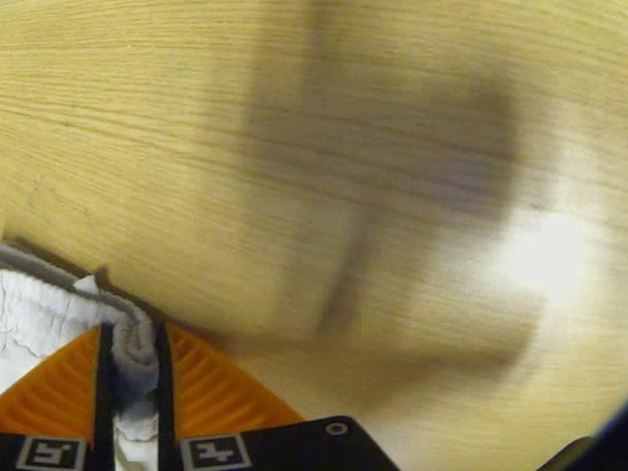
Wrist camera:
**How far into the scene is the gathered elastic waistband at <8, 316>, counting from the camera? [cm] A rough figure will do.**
Maybe 14 cm.

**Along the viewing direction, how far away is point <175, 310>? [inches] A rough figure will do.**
The depth is 6 in.

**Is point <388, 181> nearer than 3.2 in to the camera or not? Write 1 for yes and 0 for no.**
0

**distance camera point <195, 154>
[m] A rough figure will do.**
It's 0.14 m away.

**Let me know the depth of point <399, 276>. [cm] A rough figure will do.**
That's 12 cm.

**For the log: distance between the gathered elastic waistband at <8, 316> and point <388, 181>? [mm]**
Straight line: 169 mm.

